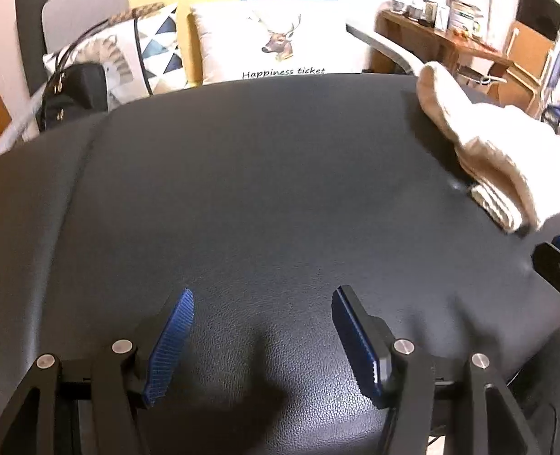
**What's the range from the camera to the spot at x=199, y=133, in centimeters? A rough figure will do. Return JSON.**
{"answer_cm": 36}

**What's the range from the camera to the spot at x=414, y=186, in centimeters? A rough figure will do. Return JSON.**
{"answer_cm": 30}

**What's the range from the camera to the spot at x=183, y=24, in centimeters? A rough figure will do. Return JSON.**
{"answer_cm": 70}

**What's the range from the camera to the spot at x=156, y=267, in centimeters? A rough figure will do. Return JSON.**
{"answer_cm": 24}

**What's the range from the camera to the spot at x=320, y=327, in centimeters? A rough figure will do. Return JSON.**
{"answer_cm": 21}

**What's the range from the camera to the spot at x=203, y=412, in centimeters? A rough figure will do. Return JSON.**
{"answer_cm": 17}

